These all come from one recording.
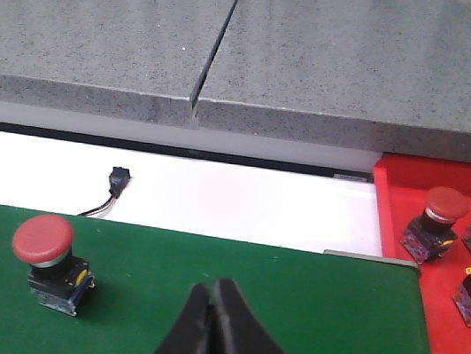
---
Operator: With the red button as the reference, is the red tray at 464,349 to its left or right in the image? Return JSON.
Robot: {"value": "right"}
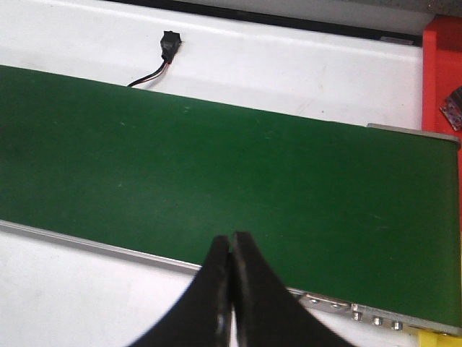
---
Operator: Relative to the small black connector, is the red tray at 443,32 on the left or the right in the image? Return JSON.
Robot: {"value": "right"}
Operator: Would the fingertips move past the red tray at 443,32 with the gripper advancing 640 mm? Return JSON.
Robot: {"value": true}
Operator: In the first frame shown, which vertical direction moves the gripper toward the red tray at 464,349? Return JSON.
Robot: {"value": "down"}
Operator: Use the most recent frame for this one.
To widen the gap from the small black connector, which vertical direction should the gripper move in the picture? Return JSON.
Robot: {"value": "down"}
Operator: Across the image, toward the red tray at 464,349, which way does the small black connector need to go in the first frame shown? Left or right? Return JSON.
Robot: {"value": "right"}
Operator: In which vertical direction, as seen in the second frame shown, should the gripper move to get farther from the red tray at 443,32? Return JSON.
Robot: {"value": "down"}
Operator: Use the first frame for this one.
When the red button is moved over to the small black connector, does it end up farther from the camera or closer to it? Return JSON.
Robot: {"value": "farther"}
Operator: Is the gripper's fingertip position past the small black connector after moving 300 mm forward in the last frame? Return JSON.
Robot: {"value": false}
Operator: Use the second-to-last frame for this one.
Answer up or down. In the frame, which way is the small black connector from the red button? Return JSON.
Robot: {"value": "up"}
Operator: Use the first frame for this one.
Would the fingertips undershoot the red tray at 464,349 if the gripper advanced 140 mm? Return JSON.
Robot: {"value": true}
